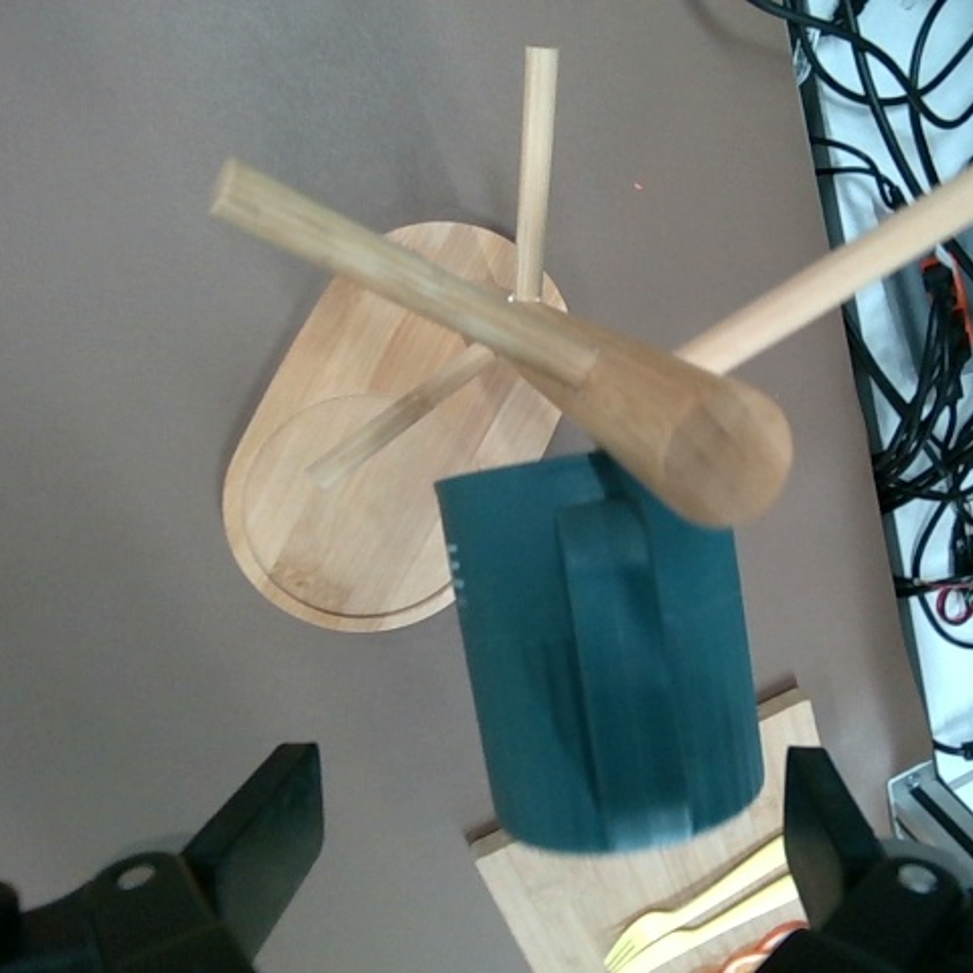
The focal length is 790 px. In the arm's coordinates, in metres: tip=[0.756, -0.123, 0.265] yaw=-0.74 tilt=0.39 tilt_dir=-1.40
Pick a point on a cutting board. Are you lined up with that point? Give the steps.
Cutting board: pixel (566, 907)
Going straight down, the gripper lands at: (528, 732)
Offset right in the image ≈ 0.066 m
Offset up in the image ≈ -0.311 m
Image right, in the arm's axes = (cos(yaw), sin(yaw)) = (cos(-0.74), sin(-0.74)) = (0.738, -0.674)
Image up, in the arm's axes = (-sin(yaw), cos(yaw)) = (0.674, 0.738)
Move = offset right × image right + offset up × image up = 0.066 × (0.738, -0.674) + (-0.311) × (0.674, 0.738) = (-0.161, -0.274) m
Goal = tip + move = (0.756, -0.123) + (-0.161, -0.274) = (0.595, -0.397) m
Length of the move = √((-0.161)² + (-0.274)²) = 0.318 m
Lined up (within 0.02 m)? 0.318 ≥ 0.02, so no
